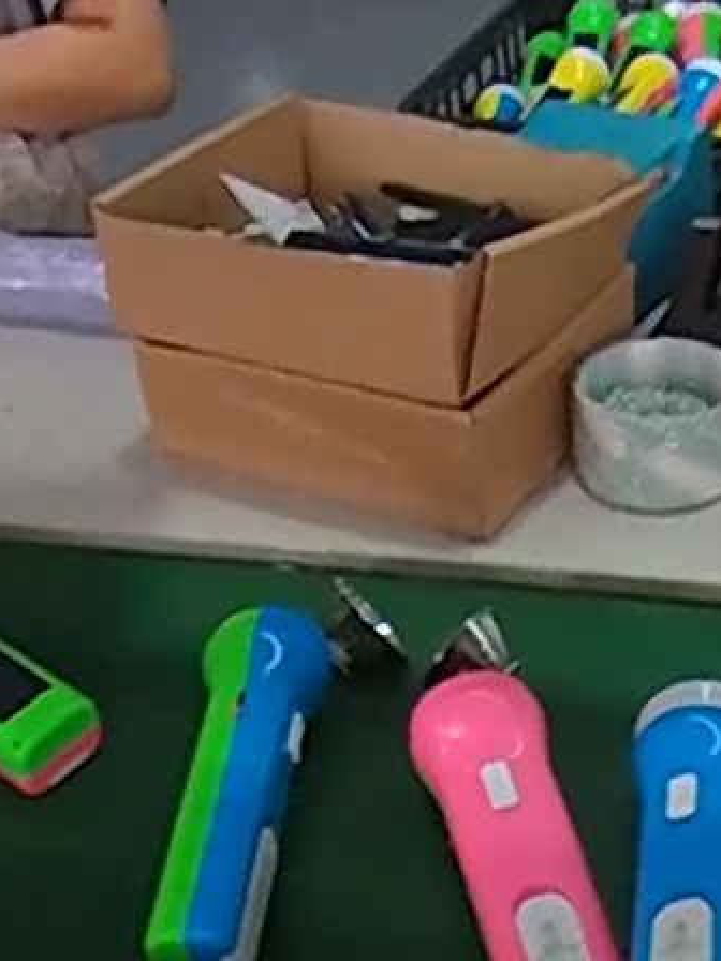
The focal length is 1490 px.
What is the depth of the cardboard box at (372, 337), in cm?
78.1
